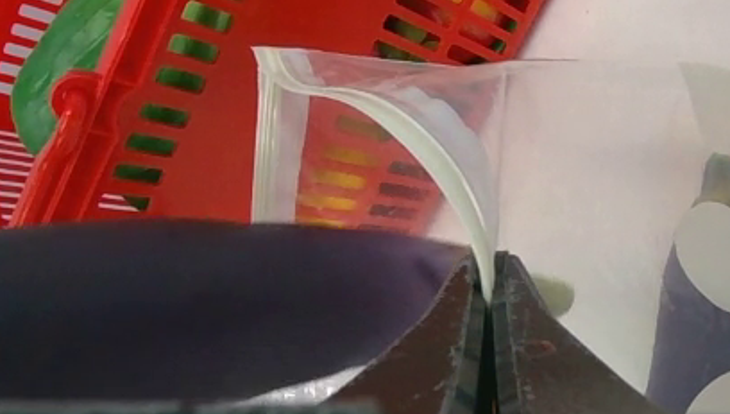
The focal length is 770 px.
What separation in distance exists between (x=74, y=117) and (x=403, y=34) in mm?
170

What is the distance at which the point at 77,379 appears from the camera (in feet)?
0.496

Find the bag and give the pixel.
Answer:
(596,155)

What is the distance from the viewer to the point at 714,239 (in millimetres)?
176

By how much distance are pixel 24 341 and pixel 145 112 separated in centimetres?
22.5

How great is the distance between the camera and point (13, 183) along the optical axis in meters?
0.538

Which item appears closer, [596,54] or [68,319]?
[68,319]

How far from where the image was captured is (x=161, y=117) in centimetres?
36.9

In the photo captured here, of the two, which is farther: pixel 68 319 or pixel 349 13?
pixel 349 13

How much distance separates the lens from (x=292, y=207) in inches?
7.51

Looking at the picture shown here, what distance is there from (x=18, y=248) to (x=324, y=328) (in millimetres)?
58

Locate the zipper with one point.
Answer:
(430, 140)

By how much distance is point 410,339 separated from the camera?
10.1cm

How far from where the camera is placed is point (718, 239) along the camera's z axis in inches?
6.91

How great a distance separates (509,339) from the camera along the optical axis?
99 millimetres

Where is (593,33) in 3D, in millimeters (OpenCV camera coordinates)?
(132, -101, 430)

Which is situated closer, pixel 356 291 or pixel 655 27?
pixel 356 291

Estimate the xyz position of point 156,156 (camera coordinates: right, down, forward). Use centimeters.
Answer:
(-9.3, -2.3, 37.4)

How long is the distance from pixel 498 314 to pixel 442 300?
1.0cm
